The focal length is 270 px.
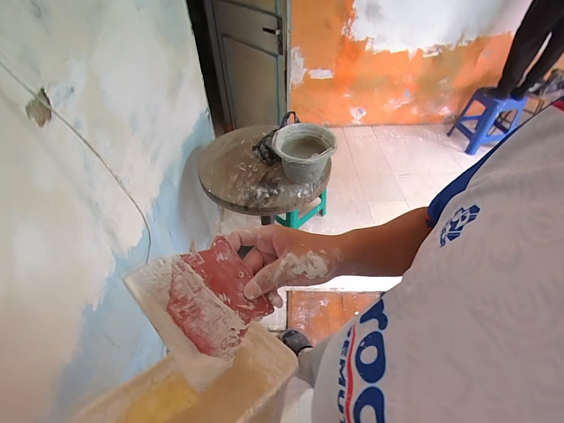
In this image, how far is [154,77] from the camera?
1.251 meters

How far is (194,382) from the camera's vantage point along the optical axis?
0.786 ft

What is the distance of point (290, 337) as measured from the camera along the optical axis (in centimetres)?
136.0

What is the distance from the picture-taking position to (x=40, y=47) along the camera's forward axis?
52.2 centimetres

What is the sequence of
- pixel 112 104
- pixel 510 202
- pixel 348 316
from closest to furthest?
pixel 510 202 → pixel 112 104 → pixel 348 316

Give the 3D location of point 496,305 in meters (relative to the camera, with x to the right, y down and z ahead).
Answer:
(0.137, 0.060, 0.175)

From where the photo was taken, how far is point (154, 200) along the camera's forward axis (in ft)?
3.221

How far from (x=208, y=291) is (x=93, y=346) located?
0.573 metres

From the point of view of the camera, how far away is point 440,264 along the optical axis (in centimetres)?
23.8

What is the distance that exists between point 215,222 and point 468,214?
6.096 ft

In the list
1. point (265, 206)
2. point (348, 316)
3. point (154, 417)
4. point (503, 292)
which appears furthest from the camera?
point (348, 316)

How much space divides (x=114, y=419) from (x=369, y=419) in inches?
9.58

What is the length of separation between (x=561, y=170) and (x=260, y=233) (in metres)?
0.257

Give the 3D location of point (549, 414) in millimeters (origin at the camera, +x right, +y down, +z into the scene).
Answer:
(130, 99, 133)

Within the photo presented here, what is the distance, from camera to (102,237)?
695 mm

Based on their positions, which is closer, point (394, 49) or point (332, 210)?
point (332, 210)

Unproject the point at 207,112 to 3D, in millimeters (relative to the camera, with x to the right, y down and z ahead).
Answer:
(-483, -643, 1779)

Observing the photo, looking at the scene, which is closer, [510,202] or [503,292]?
[503,292]

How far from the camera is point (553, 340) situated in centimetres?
14.3

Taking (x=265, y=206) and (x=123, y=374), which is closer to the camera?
(x=123, y=374)

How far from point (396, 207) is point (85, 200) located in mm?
1942

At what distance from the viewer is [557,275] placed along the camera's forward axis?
0.503 ft

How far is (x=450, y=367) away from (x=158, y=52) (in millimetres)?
1447
